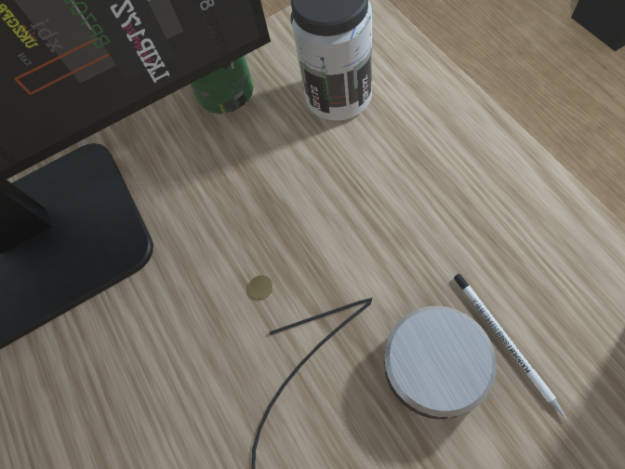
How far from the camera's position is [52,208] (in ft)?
1.652

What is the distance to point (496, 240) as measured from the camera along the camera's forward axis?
445 millimetres

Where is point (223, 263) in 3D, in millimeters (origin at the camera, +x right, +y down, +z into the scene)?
(-85, 28, 467)

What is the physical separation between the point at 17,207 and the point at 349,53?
336mm

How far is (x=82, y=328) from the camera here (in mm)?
456

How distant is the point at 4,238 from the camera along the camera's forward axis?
0.474 m

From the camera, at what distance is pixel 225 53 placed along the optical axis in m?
0.422

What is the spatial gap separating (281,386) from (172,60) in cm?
28.6

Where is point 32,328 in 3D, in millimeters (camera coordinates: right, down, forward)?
(-262, 88, 456)

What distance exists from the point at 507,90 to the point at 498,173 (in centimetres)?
132.5

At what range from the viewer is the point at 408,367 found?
0.375 meters

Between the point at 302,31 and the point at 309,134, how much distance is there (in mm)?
118

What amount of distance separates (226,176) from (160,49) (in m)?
0.152

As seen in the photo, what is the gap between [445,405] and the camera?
361mm

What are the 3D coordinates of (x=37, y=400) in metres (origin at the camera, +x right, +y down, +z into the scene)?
(-0.245, 0.148, 0.433)

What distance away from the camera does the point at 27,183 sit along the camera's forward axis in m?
0.520

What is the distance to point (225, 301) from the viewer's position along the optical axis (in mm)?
451

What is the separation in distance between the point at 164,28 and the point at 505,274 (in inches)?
13.75
